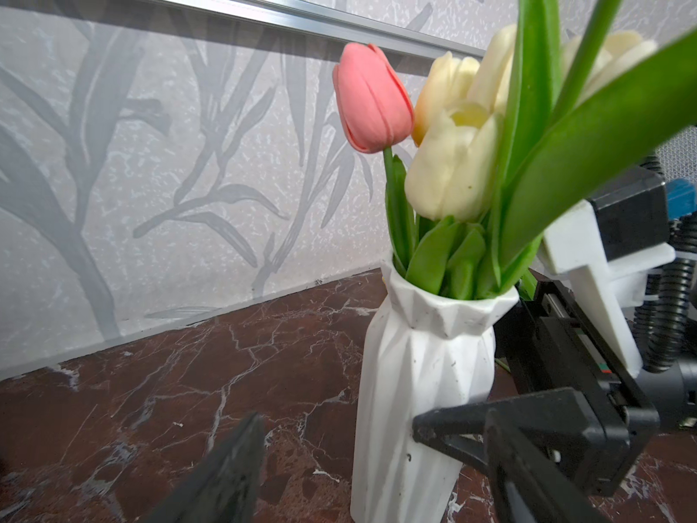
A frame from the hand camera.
From where the picture was taken, pixel <228, 184> is about 0.456 m away.
The range from the camera to pixel <275, 198> is 0.502 m.
The estimated depth of pixel <307, 474> from the camera is 0.292 m.
The scene depth at pixel <593, 396> is 0.119 m.
Comparing how far pixel <452, 220> and pixel <147, 401> are from the camera, the farther is pixel <147, 401>.
The distance from the camera to pixel <587, 491> comes out to 0.132 m.
Between pixel <147, 401> and pixel <275, 198>, the distance is 0.306 m.
